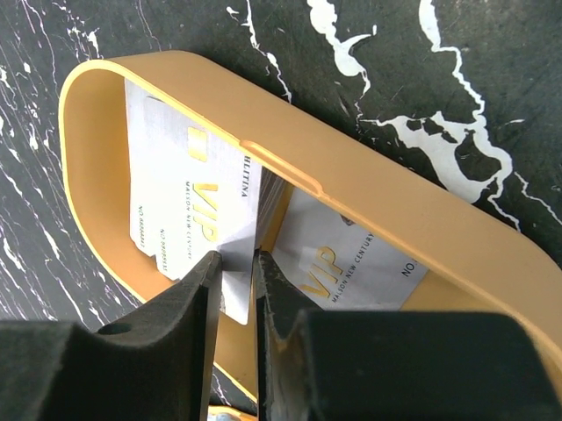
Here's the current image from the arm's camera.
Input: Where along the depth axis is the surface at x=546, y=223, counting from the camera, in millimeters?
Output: 110
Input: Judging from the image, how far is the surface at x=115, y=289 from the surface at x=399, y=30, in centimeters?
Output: 26
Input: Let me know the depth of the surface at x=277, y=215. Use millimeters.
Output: 147
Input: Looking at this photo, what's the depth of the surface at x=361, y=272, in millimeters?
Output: 143
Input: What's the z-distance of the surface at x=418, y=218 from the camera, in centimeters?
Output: 10
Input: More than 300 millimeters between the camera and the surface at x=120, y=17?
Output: nope
